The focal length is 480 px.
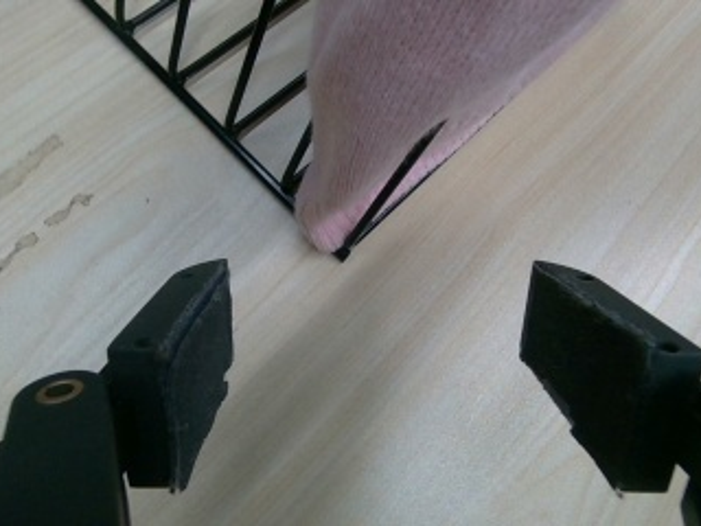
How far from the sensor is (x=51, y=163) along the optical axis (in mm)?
174

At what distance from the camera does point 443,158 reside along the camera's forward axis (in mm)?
192

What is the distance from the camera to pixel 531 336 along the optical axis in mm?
105

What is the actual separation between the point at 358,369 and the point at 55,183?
0.131m

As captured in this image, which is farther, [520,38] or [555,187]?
[555,187]

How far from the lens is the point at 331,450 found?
0.526 feet

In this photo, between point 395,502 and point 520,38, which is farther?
point 395,502

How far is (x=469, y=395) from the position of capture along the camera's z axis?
17.1 cm

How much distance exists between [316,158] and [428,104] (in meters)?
0.041

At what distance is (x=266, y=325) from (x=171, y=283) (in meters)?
0.081

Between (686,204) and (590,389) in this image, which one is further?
(686,204)

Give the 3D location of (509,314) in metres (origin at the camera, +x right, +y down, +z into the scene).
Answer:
(0.060, 0.019, 0.181)

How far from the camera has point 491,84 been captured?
9.0 cm

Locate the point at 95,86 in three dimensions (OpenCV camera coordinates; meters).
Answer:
(-0.101, -0.070, 0.185)

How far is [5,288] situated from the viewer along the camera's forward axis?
16.1 centimetres

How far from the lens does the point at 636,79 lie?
0.713 ft

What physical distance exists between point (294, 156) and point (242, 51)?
67 millimetres

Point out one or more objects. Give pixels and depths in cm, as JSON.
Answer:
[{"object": "rack", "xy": [235, 121], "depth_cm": 18.7}, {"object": "pink cloth", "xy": [421, 99], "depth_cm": 9.1}]
